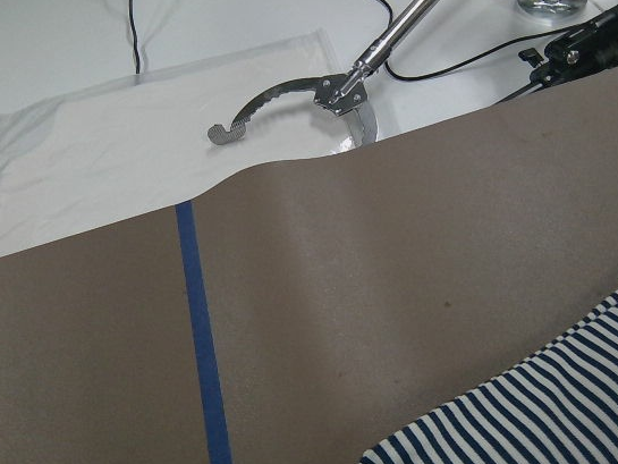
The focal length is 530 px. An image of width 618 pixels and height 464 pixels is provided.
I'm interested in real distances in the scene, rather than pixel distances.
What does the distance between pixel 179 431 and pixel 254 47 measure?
0.440m

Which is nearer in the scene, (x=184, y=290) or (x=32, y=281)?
(x=184, y=290)

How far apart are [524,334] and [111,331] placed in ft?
0.686

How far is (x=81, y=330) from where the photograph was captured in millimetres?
287

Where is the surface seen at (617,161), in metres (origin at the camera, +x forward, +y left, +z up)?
(0.287, -0.171, 0.039)

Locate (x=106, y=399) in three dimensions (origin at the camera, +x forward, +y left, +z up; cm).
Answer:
(26.2, 10.0, -8.2)

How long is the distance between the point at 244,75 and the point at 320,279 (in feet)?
1.113

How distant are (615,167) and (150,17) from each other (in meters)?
0.556

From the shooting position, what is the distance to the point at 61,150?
1.736 feet

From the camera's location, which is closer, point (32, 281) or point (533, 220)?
point (533, 220)

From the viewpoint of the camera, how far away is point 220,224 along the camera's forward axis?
1.017 ft

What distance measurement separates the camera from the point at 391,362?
24.6cm

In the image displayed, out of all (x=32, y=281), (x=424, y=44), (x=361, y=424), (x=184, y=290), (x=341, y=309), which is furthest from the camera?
(x=424, y=44)

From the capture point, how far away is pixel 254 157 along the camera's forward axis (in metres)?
0.482

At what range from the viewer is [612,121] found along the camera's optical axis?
30.2 cm

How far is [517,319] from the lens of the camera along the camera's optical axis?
0.811ft

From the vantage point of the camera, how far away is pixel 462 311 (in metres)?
0.254

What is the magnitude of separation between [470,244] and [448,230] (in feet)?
0.045

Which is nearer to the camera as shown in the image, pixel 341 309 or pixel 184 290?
pixel 341 309

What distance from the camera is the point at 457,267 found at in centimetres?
26.8

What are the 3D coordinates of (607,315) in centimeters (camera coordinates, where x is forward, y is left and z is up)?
(22.9, -13.2, -3.7)

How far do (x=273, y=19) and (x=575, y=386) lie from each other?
51.4 cm

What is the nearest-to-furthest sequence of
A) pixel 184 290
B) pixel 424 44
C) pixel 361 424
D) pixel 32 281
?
pixel 361 424 → pixel 184 290 → pixel 32 281 → pixel 424 44
